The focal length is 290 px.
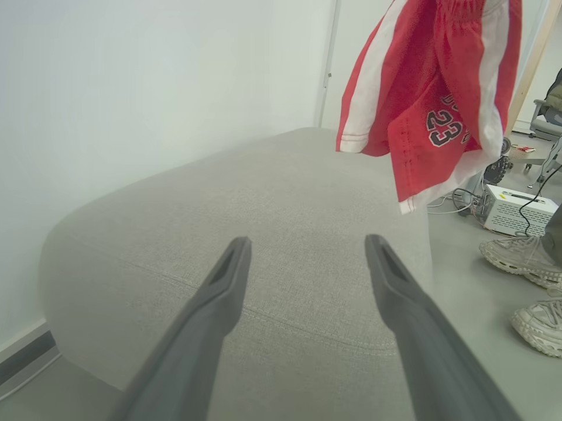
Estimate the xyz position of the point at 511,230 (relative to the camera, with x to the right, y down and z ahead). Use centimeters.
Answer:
(104.6, 8.9, 116.5)

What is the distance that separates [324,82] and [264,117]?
1.684 ft

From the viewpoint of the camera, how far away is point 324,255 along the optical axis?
0.352 m

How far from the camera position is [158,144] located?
0.741 metres

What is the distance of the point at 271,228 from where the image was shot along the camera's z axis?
39.5 centimetres

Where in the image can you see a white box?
[504, 213]

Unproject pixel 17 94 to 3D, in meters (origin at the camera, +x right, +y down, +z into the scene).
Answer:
(-0.396, -0.175, 0.459)

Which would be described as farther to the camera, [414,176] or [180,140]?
[180,140]

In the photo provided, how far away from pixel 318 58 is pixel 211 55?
31.23 inches

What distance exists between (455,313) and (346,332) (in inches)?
27.05

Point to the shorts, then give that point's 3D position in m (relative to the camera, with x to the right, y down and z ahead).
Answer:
(435, 87), at (0.130, -0.104, 0.229)

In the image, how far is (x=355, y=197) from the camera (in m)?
0.526

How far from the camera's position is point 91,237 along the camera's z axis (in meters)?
0.395

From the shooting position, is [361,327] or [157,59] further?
[157,59]

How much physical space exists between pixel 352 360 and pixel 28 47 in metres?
0.619

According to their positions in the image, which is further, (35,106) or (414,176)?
(35,106)

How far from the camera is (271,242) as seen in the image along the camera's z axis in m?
0.370

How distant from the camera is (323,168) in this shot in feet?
2.209

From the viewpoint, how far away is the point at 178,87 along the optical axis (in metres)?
0.735
